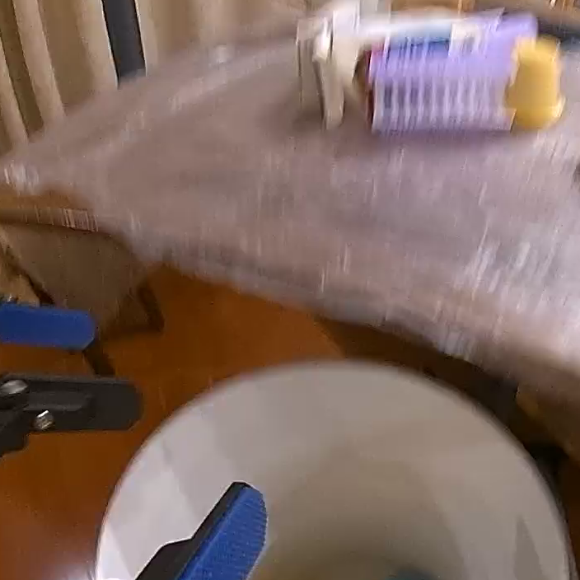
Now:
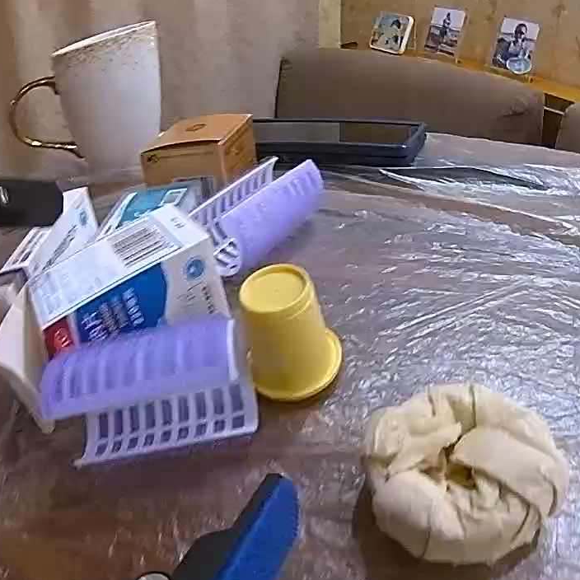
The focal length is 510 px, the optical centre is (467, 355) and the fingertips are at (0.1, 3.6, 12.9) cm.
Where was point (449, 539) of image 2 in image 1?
out of view
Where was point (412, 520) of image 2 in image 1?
out of view
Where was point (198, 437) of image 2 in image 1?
[471, 124]
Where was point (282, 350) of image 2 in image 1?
[534, 84]
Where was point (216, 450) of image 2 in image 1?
[481, 135]
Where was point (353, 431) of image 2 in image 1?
[574, 139]
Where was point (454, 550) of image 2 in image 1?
out of view
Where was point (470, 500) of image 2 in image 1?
out of view
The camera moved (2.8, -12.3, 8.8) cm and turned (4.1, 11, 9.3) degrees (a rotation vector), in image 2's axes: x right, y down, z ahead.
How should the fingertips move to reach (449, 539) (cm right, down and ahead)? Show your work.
In image 1: out of view, so can't triangulate
Depth ≈ 12.7 cm
Right of the camera ≈ -0.5 cm
Down from the camera ≈ 4.8 cm
From the fingertips = (right, down, depth) − fingertips = (-0.5, 4.8, 12.7) − (0.1, 3.6, 12.9) = (-0.6, 1.2, -0.2) cm
Between the fingers? maybe
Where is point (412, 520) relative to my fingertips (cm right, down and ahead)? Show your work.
In image 1: out of view, so can't triangulate
Depth ≈ 12.9 cm
Right of the camera = (x − centre x) × depth / focal length = (412 − 467) × 12.9 / 510 = -1.4 cm
Down from the camera = (y − centre y) × depth / focal length = (520 − 355) × 12.9 / 510 = 4.2 cm
From the fingertips = (right, down, depth) − fingertips = (-1.4, 4.2, 12.9) − (0.1, 3.6, 12.9) = (-1.5, 0.6, 0.0) cm
Between the fingers? yes
